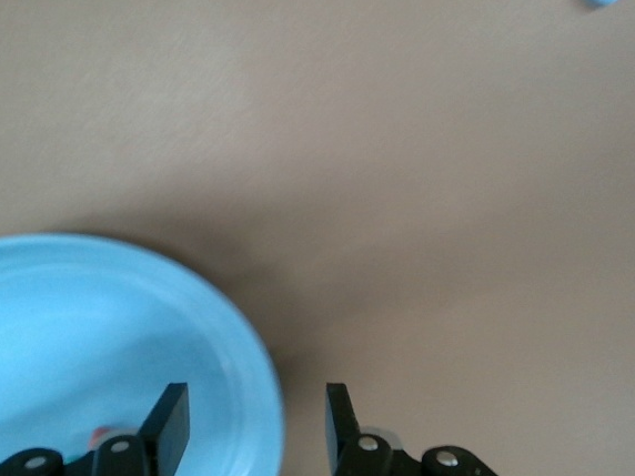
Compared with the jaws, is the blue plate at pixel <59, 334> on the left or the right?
With respect to the fingers, the blue plate at pixel <59, 334> is located on the left.

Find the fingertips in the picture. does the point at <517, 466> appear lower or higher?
In the picture, the point at <517, 466> appears lower than the fingertips.

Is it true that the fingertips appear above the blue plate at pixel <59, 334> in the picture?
No.

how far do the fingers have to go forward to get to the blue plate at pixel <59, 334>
Along the gripper's pointing direction, the blue plate at pixel <59, 334> lies ahead of the fingertips by 3 cm.

